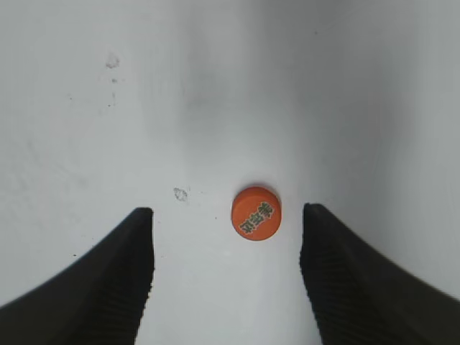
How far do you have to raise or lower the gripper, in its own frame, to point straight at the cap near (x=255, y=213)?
3.7 cm down

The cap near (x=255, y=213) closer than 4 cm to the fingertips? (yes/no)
no

